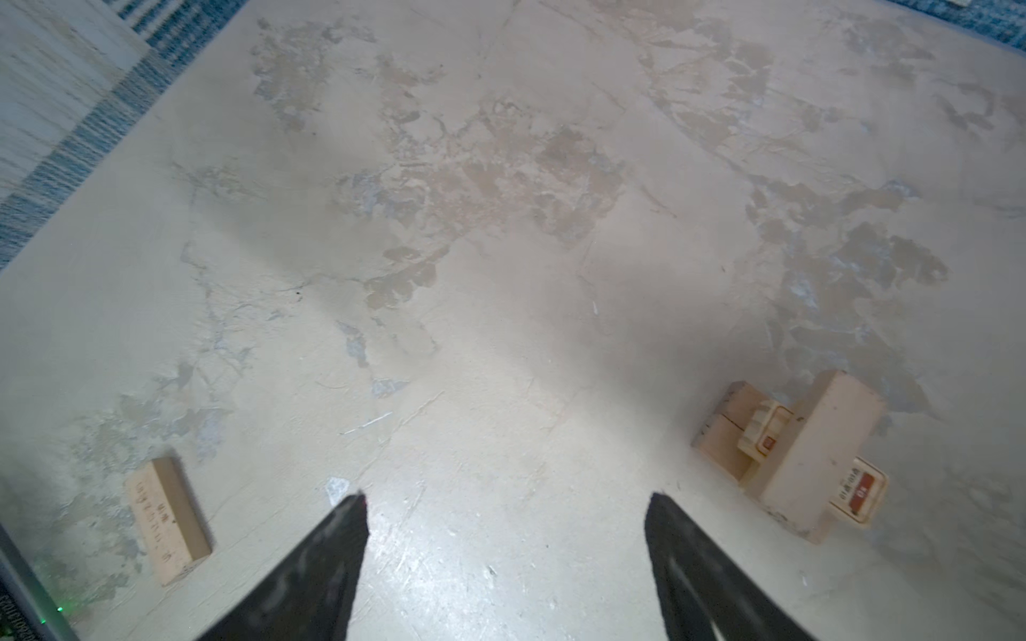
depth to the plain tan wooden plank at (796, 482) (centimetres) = 16.7
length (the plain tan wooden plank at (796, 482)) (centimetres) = 7.4
